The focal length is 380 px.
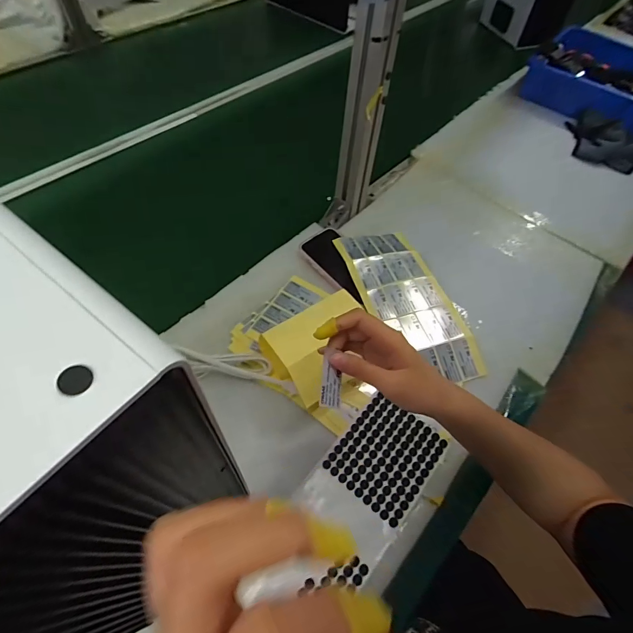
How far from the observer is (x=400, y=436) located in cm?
45.6

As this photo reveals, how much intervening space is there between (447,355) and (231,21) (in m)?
1.42

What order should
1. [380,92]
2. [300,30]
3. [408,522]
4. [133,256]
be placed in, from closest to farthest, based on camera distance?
[408,522] < [380,92] < [133,256] < [300,30]

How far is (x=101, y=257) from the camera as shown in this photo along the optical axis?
2.029 ft

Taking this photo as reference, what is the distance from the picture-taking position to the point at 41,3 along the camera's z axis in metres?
1.01

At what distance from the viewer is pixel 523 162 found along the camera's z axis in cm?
105.4

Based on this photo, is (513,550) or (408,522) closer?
(408,522)

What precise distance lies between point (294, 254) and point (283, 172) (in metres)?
0.35

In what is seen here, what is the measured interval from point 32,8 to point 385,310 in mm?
1264

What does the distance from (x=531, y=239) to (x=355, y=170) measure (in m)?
0.35

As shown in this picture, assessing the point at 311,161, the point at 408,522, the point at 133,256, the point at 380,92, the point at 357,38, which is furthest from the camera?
the point at 311,161

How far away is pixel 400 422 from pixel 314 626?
38.7 cm

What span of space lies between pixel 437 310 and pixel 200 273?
1.295 feet

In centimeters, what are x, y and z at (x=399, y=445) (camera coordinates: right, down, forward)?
(9.9, 15.3, 45.0)

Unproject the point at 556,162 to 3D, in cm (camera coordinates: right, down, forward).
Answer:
(56.3, -36.1, 88.9)

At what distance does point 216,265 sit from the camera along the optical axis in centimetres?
65.2

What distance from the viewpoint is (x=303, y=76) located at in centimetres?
79.9

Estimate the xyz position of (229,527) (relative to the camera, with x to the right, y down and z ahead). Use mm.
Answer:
(-26, 62, 112)

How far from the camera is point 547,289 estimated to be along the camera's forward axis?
0.67m

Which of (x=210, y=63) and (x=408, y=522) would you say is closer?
(x=408, y=522)

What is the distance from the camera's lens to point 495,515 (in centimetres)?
63.7

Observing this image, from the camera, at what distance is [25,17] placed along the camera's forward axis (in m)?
0.99
